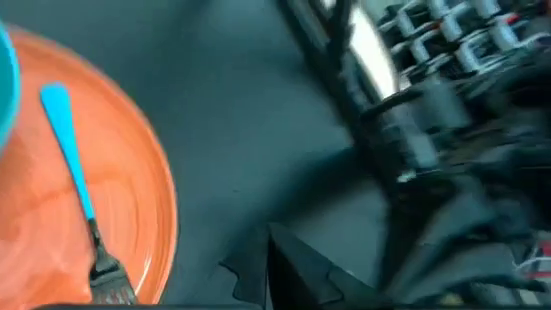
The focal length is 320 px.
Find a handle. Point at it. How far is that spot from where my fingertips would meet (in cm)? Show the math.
Where the fingertips would meet: at (264, 236), depth: about 10.9 cm
Handle: at (55, 98), depth: about 25.1 cm
Forward = object depth - fingertip depth = 25.1 - 10.9 = 14.2 cm
Right of the fingertips: about -15.2 cm
Down from the fingertips: about -8.4 cm
Total distance = sqrt(forward^2 + right^2 + down^2) = sqrt(14.2^2 + (-15.2)^2 + (-8.4)^2) = 22.4 cm
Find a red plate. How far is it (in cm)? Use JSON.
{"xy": [2, 249], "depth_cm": 21.2}
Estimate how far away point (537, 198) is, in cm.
18.4
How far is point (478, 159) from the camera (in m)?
0.19
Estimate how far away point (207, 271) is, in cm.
27.9
